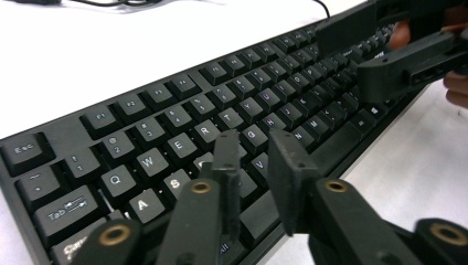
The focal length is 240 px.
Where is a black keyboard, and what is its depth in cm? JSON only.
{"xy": [96, 168], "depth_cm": 12.1}
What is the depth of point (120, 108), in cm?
14.4
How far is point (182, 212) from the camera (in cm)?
6.1
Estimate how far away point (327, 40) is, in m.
0.17
